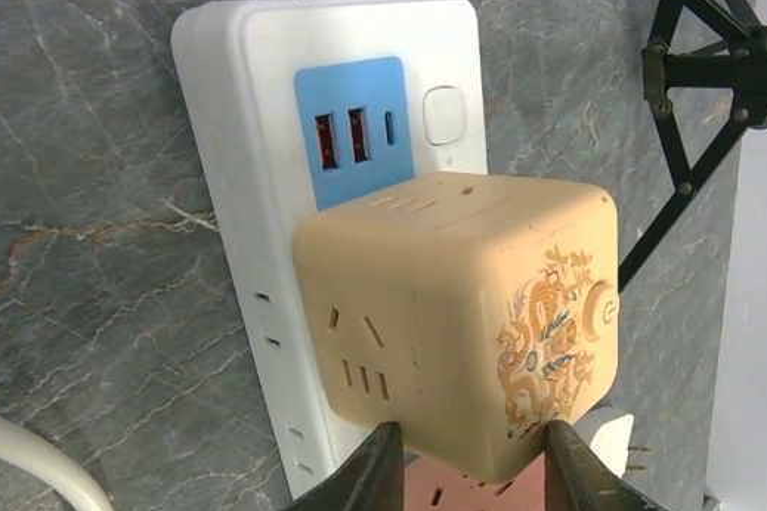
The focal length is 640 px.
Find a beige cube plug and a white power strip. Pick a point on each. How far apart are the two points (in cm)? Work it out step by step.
Beige cube plug: at (450, 319), depth: about 12.3 cm
White power strip: at (234, 175), depth: about 14.8 cm
Offset in the image plane: about 6.2 cm
Depth offset = 14.8 - 12.3 = 2.5 cm
Distance = sqrt(offset in the image plane^2 + depth offset^2) = sqrt(6.2^2 + 2.5^2) = 6.7 cm
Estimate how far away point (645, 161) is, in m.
0.34
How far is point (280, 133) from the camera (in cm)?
14.1
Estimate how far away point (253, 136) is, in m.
0.14
